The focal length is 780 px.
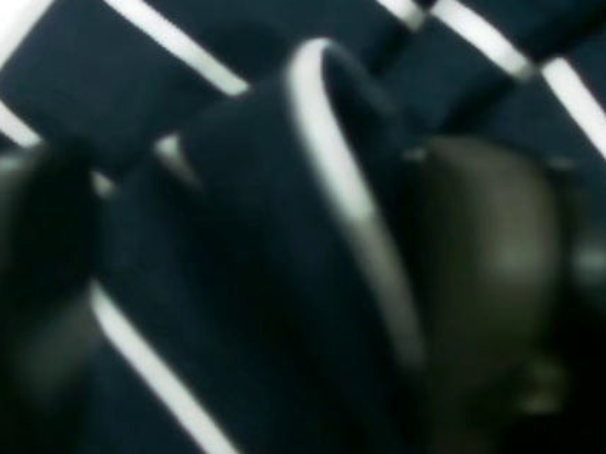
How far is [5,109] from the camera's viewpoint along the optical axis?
12.9 cm

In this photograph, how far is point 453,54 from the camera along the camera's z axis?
0.124 meters

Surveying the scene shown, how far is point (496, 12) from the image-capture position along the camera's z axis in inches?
4.84

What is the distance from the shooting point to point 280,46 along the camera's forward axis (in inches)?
4.98

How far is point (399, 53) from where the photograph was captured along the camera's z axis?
0.416 ft

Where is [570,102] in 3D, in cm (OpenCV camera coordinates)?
(4.1, -1.9, 12.1)

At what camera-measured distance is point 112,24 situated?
126 millimetres

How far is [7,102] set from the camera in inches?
5.08

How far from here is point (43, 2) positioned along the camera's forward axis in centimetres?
12.5

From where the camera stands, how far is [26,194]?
0.092 metres
